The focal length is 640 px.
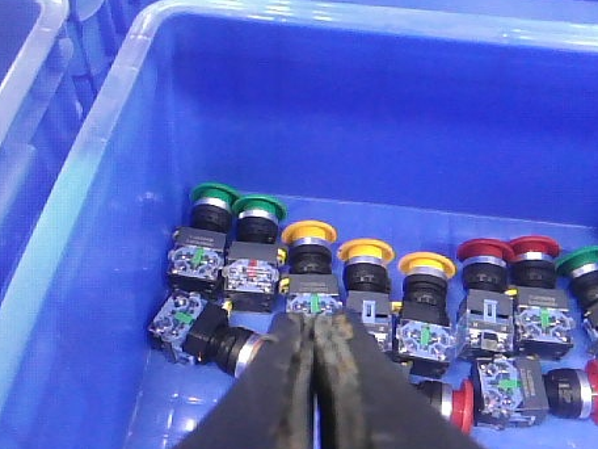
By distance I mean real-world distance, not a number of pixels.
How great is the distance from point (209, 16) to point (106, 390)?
0.21 m

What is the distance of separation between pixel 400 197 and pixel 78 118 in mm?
231

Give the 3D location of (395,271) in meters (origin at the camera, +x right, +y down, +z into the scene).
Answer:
(0.068, 0.033, 0.450)

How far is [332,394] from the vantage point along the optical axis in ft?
0.30

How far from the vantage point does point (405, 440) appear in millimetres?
72

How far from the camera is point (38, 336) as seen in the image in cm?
25.5

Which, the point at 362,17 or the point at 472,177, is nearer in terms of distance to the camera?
the point at 362,17

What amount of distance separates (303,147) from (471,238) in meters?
0.14

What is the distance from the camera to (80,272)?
0.29 metres

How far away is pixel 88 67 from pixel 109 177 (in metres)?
0.14

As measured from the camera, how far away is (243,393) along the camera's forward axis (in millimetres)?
89

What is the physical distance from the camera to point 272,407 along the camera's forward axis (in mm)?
83

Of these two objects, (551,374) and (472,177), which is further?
(472,177)

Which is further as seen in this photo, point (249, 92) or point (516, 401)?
point (249, 92)

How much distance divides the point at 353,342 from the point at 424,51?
304 mm

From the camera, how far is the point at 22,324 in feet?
0.82

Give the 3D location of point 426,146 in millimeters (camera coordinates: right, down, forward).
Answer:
(87, -53, 435)

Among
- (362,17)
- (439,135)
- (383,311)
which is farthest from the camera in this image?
(439,135)

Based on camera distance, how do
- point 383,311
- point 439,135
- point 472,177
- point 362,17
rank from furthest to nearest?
point 472,177 → point 439,135 → point 383,311 → point 362,17

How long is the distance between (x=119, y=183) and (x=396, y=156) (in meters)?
0.20

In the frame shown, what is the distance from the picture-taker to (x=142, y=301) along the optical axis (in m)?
0.39

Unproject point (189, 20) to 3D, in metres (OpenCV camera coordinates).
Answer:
(-0.064, -0.119, 0.375)

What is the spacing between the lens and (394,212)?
484mm
